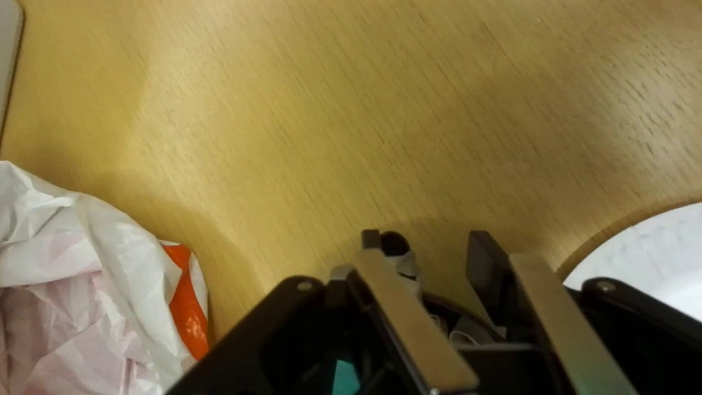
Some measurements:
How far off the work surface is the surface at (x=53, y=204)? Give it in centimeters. about 4 cm
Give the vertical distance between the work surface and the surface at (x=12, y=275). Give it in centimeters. about 4 cm
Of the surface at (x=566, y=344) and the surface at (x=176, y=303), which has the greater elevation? the surface at (x=566, y=344)
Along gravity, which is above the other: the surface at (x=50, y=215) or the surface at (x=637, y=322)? the surface at (x=637, y=322)
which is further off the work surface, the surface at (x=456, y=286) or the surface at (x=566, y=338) the surface at (x=566, y=338)
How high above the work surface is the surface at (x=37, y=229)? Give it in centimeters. about 3 cm
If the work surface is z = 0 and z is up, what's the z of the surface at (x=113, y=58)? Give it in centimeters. about 0 cm
